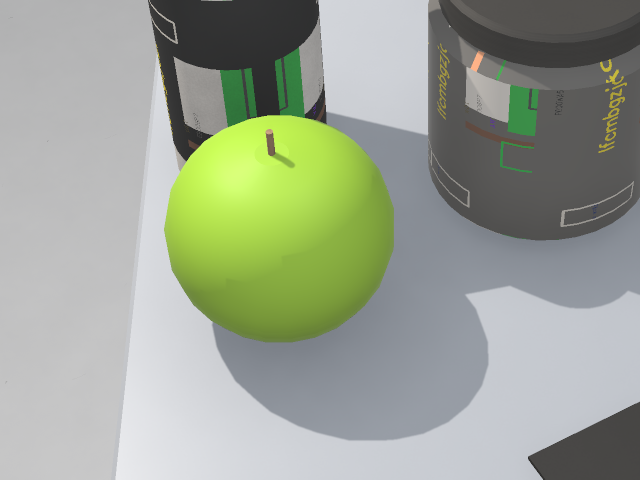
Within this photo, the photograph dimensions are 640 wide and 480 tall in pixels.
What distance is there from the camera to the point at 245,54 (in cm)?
52.2

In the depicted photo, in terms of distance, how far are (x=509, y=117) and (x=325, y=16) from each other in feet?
0.559

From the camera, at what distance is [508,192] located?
53.7cm

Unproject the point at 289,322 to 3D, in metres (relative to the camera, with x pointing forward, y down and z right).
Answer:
(0.495, 0.028, -0.010)

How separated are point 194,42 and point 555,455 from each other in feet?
0.630

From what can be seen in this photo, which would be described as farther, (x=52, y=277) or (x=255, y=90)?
(x=52, y=277)

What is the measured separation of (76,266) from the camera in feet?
5.261

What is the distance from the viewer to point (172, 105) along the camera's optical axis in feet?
1.836

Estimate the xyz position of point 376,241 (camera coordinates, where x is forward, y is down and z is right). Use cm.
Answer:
(49.8, 0.1, 1.9)

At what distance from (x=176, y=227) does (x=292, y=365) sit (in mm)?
69

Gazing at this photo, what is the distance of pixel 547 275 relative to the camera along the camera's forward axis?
548 millimetres

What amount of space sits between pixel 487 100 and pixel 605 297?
0.090 metres

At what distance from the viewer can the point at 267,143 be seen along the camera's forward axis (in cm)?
48.8

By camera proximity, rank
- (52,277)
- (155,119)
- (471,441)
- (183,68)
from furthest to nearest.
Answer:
(52,277) → (155,119) → (183,68) → (471,441)

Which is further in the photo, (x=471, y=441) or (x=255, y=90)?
(x=255, y=90)

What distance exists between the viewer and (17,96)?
1795mm

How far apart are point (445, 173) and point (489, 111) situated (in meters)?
0.051

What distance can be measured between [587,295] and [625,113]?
0.072 metres

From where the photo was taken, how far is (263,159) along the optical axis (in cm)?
49.0

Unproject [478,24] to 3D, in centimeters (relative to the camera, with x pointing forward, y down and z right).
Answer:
(49.3, -7.3, 5.4)

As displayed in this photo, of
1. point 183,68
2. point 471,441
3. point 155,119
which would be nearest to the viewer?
point 471,441

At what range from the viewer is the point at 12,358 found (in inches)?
59.95

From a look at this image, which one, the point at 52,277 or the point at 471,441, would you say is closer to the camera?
the point at 471,441
